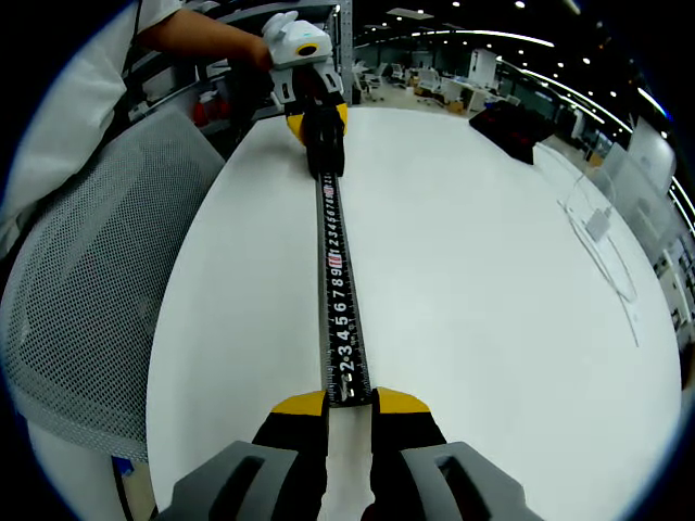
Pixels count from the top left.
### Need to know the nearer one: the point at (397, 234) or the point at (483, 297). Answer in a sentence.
Of the point at (397, 234) and the point at (483, 297), the camera is closer to the point at (483, 297).

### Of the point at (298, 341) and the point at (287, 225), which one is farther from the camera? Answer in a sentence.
Depth comparison of the point at (287, 225) and the point at (298, 341): the farther is the point at (287, 225).

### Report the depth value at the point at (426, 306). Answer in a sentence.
The camera's distance to the point at (426, 306) comes out to 16.1 cm.

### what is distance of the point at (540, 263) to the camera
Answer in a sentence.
Measured from the camera, the point at (540, 263) is 19.0 cm away.

